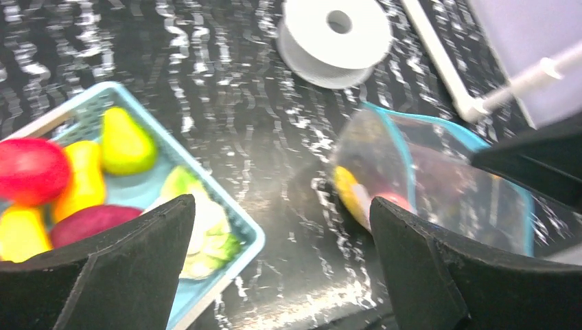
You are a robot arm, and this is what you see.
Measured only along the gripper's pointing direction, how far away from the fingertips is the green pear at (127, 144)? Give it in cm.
about 18.1 centimetres
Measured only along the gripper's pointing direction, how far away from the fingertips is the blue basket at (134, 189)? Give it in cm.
about 16.5 centimetres
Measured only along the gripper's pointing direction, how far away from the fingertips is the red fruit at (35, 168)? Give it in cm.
about 11.7 centimetres
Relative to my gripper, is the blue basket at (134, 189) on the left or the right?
left
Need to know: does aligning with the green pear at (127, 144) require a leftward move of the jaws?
yes
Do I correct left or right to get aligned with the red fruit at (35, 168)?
left
